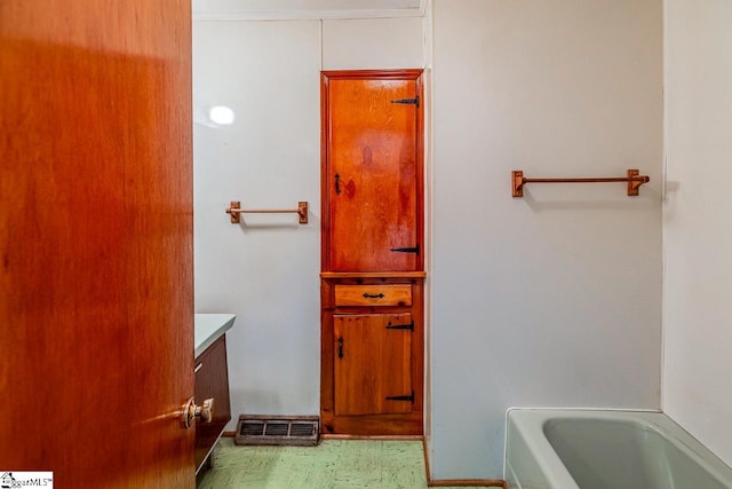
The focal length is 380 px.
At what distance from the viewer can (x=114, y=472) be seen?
59 cm

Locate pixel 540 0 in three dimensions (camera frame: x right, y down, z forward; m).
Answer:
(0.81, -1.13, 1.78)

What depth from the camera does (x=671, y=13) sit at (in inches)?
67.1

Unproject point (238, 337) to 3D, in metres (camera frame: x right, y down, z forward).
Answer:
(-0.79, 0.57, 2.36)

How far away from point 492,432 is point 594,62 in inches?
71.2

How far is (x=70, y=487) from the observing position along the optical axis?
0.50 m

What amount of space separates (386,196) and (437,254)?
60cm

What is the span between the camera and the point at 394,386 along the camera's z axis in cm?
228

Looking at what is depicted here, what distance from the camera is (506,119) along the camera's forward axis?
1.80 metres

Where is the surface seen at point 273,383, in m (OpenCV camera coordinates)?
(-0.57, 0.85, 2.36)

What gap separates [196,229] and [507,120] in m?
1.84

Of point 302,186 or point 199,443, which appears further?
point 302,186

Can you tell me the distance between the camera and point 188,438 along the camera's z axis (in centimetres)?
90

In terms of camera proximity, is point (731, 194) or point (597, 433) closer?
point (731, 194)

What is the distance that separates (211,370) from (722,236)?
2235 mm

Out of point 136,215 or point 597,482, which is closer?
point 136,215

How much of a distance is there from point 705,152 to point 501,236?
831 millimetres

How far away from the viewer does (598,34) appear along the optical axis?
1773 millimetres

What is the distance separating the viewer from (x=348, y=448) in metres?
2.18

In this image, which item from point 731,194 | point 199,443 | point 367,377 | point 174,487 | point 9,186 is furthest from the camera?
point 367,377

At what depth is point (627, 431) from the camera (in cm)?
174

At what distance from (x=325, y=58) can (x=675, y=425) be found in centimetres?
256

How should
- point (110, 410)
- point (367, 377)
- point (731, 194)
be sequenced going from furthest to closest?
point (367, 377)
point (731, 194)
point (110, 410)
